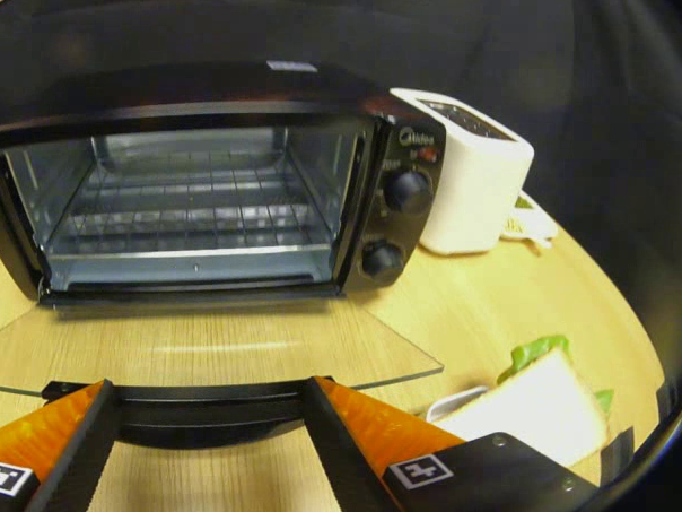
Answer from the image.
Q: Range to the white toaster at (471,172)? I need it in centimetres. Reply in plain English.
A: The camera sees the white toaster at (471,172) at a depth of 36.0 cm.
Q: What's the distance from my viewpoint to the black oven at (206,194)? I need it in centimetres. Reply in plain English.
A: The distance from the camera to the black oven at (206,194) is 36.0 cm.
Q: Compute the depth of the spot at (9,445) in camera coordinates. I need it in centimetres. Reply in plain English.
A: The photo places the spot at (9,445) at a depth of 6.1 cm.
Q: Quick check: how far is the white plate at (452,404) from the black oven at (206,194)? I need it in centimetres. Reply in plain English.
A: From the white plate at (452,404) to the black oven at (206,194) it is 32.0 cm.
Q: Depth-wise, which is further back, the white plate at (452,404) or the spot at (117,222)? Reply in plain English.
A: Between the white plate at (452,404) and the spot at (117,222), the one lying at greater depth is the spot at (117,222).
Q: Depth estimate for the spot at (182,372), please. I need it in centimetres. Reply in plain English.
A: The range from the camera to the spot at (182,372) is 24.7 cm.
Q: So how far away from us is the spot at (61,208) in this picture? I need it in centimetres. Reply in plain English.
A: The photo places the spot at (61,208) at a depth of 24.9 cm.
